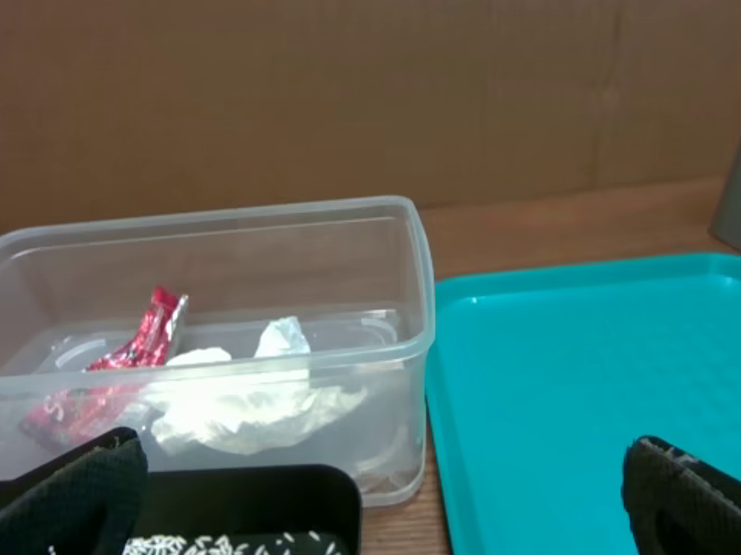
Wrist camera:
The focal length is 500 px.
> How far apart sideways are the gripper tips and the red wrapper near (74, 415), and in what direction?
It comes to 14.8 cm left.
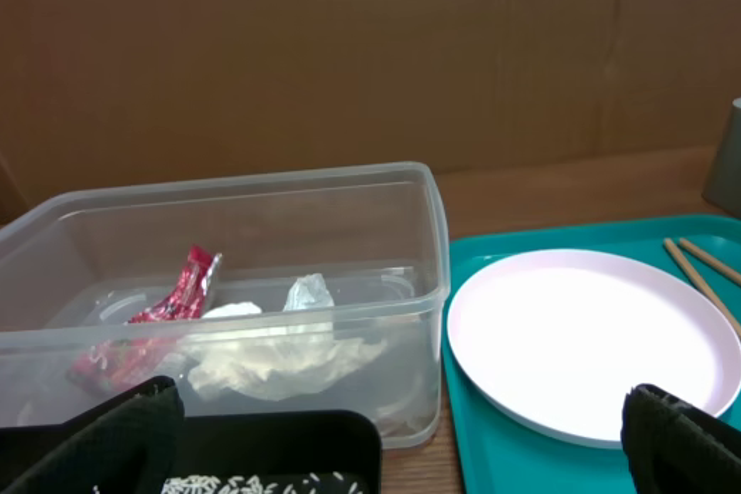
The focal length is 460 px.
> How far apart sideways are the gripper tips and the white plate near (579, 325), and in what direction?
It comes to 12.9 cm right.
